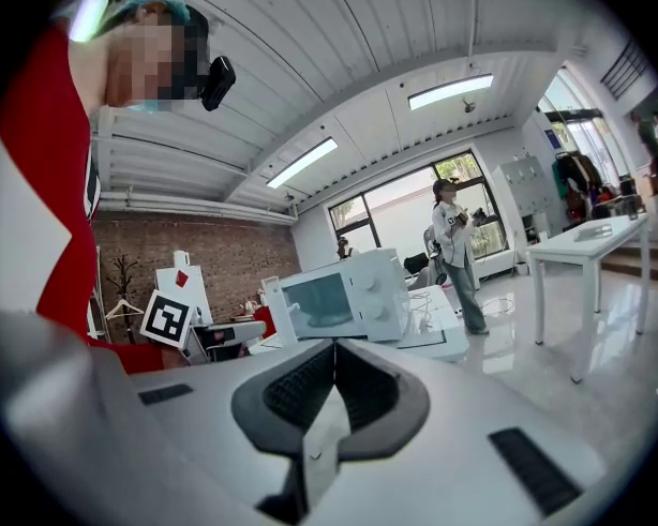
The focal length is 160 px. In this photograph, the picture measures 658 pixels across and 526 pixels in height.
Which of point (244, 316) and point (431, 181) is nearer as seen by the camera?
point (244, 316)

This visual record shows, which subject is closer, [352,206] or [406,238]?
[406,238]

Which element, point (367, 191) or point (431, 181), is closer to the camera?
point (431, 181)

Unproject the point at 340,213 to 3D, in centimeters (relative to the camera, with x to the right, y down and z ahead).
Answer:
(25.6, -113.6, 361.5)

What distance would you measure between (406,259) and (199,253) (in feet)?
10.714

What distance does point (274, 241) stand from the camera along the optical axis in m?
3.461

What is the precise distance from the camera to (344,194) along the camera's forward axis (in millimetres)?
3300

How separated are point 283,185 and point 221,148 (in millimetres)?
1357

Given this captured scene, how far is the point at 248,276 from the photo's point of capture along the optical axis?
2.707 meters

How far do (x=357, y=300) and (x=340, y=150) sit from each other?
2698mm

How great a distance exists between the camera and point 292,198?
2648 millimetres

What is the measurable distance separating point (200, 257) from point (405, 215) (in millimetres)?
3659

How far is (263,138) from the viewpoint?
165.8cm

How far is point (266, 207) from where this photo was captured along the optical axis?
324.2cm

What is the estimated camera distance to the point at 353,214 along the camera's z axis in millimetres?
3477

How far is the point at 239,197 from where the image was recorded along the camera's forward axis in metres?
2.673

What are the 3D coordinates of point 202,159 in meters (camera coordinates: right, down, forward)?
(-1.575, -1.267, 1.488)
